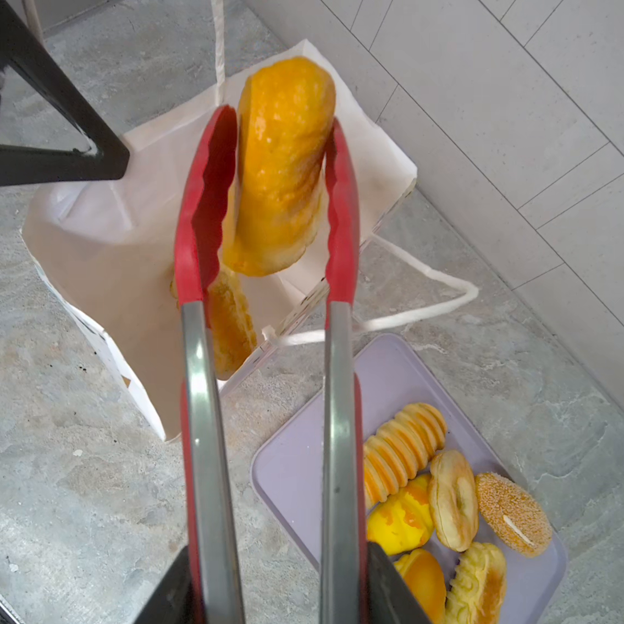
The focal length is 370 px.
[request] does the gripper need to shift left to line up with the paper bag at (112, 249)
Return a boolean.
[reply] True
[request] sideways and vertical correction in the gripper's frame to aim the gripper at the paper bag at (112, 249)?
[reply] Left: 9.9 cm; up: 3.9 cm.
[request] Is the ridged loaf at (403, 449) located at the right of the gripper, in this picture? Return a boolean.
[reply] True
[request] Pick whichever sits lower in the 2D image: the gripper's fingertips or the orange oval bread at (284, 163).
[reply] The gripper's fingertips.
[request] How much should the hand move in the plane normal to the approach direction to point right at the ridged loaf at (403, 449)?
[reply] Right: 15.1 cm; down: 20.1 cm.
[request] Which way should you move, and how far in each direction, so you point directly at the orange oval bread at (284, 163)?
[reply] Right: 0.4 cm; up: 8.5 cm.
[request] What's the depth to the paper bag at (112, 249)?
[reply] Around 22.7 cm.
